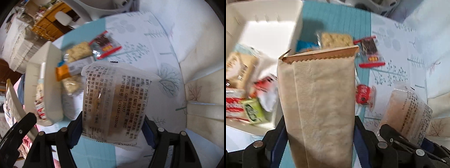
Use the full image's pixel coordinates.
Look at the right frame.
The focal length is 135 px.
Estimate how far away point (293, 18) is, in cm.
34.5
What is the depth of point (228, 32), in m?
0.323
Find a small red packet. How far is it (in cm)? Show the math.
Location: (364, 94)
Edge pixels: (364, 105), (366, 85)
Size in pixels = √((366 - 364)² + (105 - 85)²) = 20 px
Physical size ≈ 4.4 cm
Depth = focal length × physical size / size in pixels = 135 × 4.4 / 20 = 29.7 cm
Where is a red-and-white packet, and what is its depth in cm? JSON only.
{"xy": [232, 102], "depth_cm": 25.7}
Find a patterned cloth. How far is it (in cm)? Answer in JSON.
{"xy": [395, 72], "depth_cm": 33.4}
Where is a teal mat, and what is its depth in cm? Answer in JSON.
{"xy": [341, 20], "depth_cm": 37.2}
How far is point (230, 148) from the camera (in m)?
0.262
